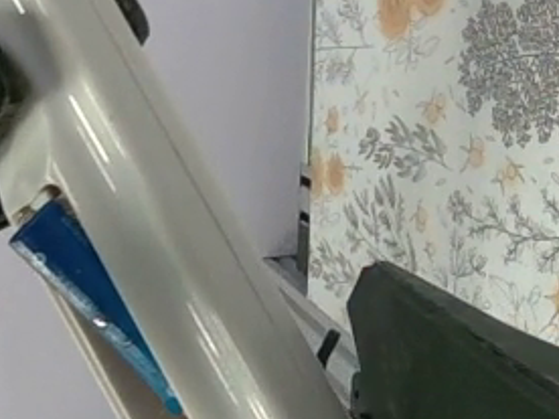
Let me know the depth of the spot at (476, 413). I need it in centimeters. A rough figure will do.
10

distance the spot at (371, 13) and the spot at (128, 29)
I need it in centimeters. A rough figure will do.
45

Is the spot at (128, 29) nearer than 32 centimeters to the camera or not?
yes

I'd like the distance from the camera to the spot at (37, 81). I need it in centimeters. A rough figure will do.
13

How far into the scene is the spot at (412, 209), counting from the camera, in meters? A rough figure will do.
0.54

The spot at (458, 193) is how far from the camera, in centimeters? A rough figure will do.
49

